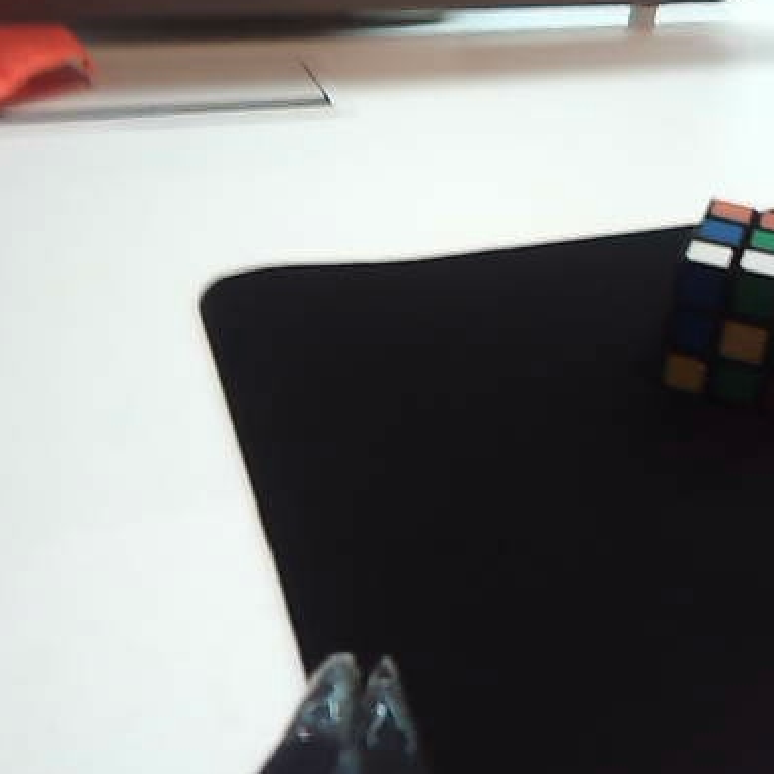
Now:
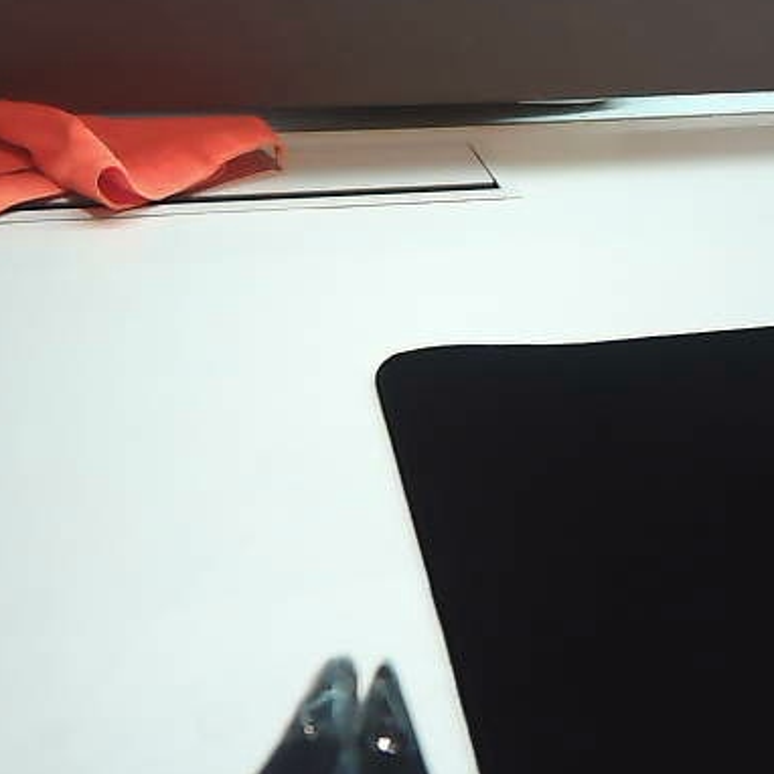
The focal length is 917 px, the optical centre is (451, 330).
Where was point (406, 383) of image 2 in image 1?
[228, 305]
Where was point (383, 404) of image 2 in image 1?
[206, 325]
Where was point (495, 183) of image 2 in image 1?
[326, 99]
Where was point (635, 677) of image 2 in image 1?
[462, 577]
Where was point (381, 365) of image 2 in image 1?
[203, 289]
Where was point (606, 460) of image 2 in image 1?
[438, 371]
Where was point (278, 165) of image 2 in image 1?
[88, 80]
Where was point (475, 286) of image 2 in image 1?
[305, 204]
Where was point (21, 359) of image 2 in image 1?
out of view
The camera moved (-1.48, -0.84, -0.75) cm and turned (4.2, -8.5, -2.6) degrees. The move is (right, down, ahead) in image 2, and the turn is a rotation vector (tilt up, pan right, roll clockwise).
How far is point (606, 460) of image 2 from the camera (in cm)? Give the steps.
Same point in image 1: (438, 371)
Lens distortion: small
Without the rotation = (438, 371) rotated by (-4.2, 8.5, 2.6) degrees = (572, 442)
Parallax in x = 572 - 606 = -34 px
Pixels from centre = 572 - 451 = 121 px
Depth = (focal length · move right - pixels from centre · move ahead) / parallax = (917 · (-1.48) - 121 · (-0.75)) / (-34) = (-1357.16 - (-90.75)) / (-34) = -1266.41 / (-34) = 37.2 cm
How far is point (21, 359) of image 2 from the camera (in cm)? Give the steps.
Same point in image 1: out of view, so can't triangulate
Depth by eye ≈ 42.5 cm
